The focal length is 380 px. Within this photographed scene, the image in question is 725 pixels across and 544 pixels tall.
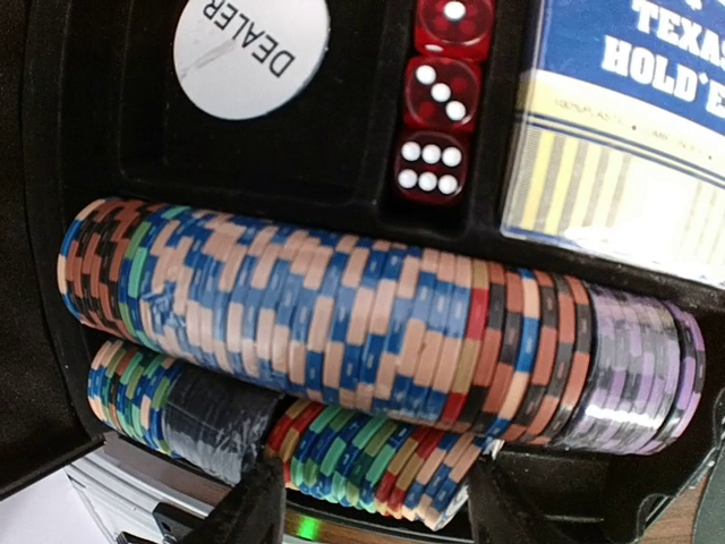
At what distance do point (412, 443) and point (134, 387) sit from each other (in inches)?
3.15

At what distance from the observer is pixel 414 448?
0.278 feet

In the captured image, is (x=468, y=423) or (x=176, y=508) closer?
(x=468, y=423)

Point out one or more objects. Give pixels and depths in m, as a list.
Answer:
- white DEALER disc [252, 39]: 0.081 m

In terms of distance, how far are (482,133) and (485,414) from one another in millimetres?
56

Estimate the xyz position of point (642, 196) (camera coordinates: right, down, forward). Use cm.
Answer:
(5.5, -1.8, 6.4)

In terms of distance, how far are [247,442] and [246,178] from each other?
0.07 meters

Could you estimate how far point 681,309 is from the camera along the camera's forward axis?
69 mm

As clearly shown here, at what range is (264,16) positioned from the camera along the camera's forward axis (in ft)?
0.26

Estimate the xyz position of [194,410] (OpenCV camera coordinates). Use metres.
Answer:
(-0.049, 0.035, 0.092)

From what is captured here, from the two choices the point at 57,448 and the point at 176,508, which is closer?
the point at 57,448

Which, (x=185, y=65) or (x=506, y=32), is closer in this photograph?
(x=506, y=32)

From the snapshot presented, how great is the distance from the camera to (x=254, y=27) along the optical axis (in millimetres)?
80

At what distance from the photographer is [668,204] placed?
0.205 feet

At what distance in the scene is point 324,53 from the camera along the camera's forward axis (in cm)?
8.2

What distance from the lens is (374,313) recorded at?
0.07 m

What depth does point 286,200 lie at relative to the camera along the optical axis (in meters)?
0.08

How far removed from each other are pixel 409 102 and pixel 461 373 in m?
0.06
